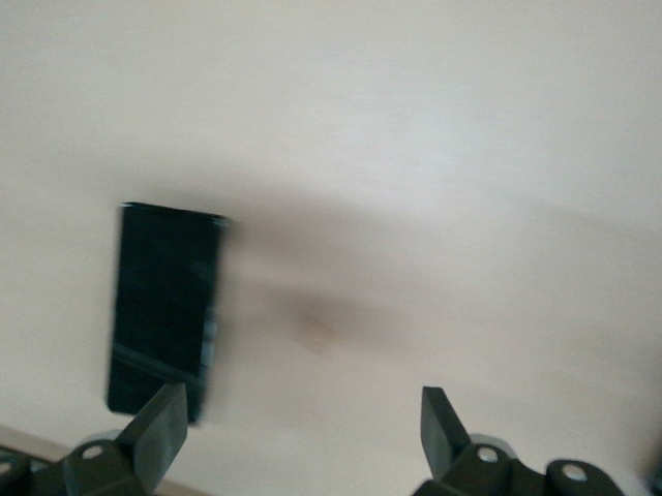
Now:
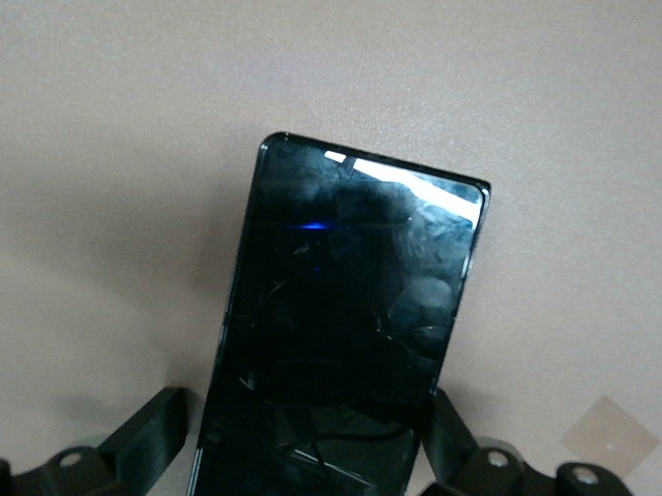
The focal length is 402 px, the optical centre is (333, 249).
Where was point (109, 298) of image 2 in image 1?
[64, 282]
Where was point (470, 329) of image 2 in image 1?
[235, 285]
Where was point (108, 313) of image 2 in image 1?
[65, 289]
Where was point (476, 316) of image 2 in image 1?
[237, 278]
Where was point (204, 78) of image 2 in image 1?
[94, 178]
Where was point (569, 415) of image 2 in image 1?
[294, 325]
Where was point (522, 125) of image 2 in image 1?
[244, 186]
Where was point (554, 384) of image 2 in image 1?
[283, 310]
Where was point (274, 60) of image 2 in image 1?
[125, 167]
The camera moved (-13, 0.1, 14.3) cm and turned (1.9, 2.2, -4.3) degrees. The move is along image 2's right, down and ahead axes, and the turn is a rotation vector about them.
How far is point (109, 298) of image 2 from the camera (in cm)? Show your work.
Same point in image 1: (64, 282)
Lens distortion: small
With the camera's turn undone = (64, 282) rotated by (-1.9, -2.2, 4.3) degrees = (38, 275)
Disparity in x = 38 − 109 = -71 px
Pixels from centre = 38 − 333 = -295 px
Depth = (focal length × move right − pixels from centre × move ahead) ÷ disparity = (402 × (-13) − (-295) × 14.3) ÷ (-71) = (-5226 − (-4218.5)) ÷ (-71) = -1007.5 ÷ (-71) = 14.2 cm
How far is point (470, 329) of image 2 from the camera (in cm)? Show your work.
Same point in image 1: (235, 285)
Lens distortion: small
With the camera's turn undone = (235, 285) rotated by (-1.9, -2.2, 4.3) degrees = (215, 291)
Disparity in x = 215 − 470 = -255 px
Pixels from centre = 215 − 333 = -118 px
Depth = (focal length × move right − pixels from centre × move ahead) ÷ disparity = (402 × (-13) − (-118) × 14.3) ÷ (-255) = (-5226 − (-1687.4)) ÷ (-255) = -3538.6 ÷ (-255) = 13.9 cm
